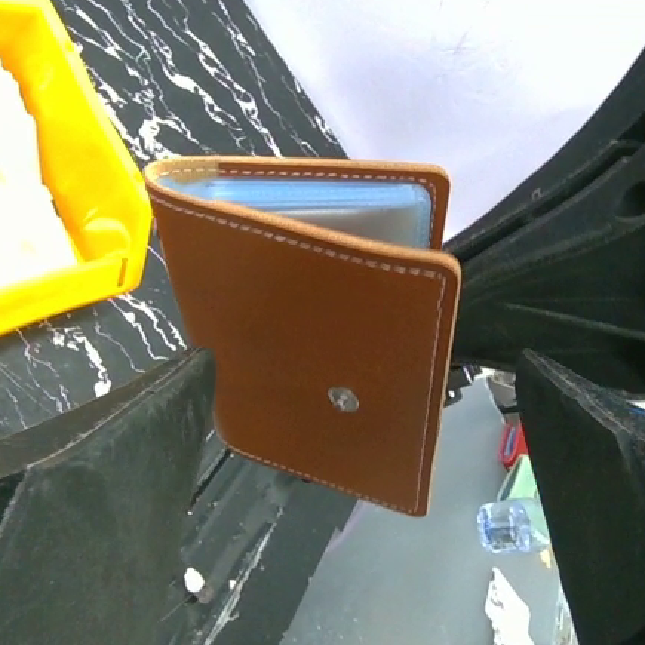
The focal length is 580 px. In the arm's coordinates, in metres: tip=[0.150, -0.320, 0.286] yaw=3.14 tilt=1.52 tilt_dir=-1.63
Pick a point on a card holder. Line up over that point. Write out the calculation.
Card holder: pixel (312, 275)
Spot straight below the gripper: (364, 364)
Gap right in the picture ≈ -0.028 m
Gap up in the picture ≈ 0.009 m
Picture right, in the arm's axes = (cos(yaw), sin(yaw)) = (cos(3.14), sin(3.14)) = (-1.000, 0.002)
Picture up, in the arm's axes = (-sin(yaw), cos(yaw)) = (-0.002, -1.000)
Move = gap right × picture right + gap up × picture up = -0.028 × (-1.000, 0.002) + 0.009 × (-0.002, -1.000) = (0.028, -0.009) m
Target = tip + move = (0.150, -0.320) + (0.028, -0.009) = (0.178, -0.329) m
Distance to move = √(0.028² + (-0.009)²) = 0.029 m
Lined up before the move (within 0.02 m)? 0.029 ≥ 0.02, so no
